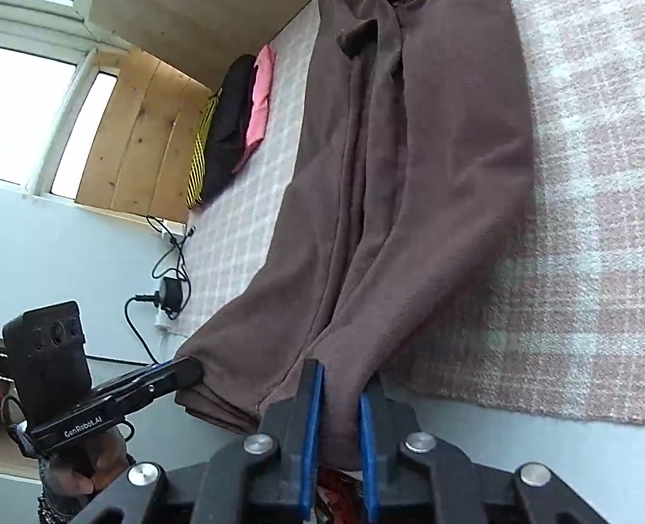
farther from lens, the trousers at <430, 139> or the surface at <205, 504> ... the trousers at <430, 139>
